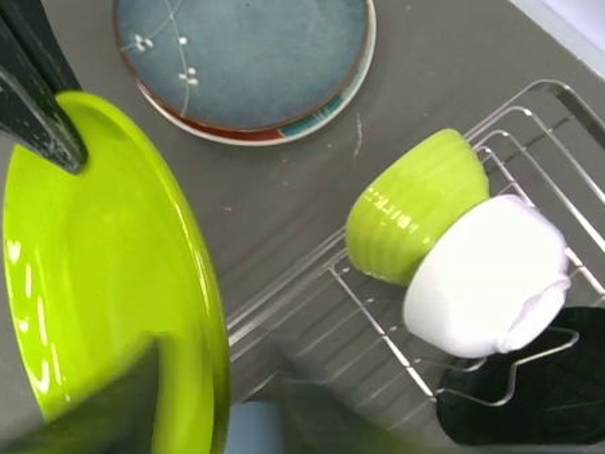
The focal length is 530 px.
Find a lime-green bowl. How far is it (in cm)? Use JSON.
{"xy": [436, 183], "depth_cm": 31.2}
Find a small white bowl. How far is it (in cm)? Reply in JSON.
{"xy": [490, 286], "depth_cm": 29.9}
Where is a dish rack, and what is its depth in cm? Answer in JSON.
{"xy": [546, 149], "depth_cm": 47.1}
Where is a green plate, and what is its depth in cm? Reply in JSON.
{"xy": [106, 261], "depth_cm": 20.6}
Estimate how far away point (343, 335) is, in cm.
44.2
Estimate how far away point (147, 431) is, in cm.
8.1
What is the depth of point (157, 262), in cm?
18.3
